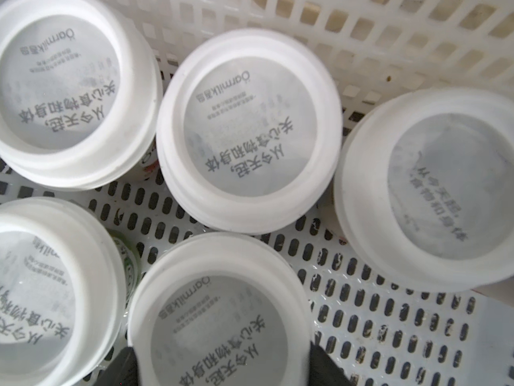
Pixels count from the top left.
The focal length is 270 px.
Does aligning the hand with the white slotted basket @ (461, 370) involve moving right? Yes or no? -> yes
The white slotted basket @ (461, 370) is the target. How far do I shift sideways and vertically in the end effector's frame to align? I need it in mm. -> right by 146 mm and down by 69 mm
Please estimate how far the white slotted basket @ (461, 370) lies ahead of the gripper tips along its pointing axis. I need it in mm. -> 44 mm
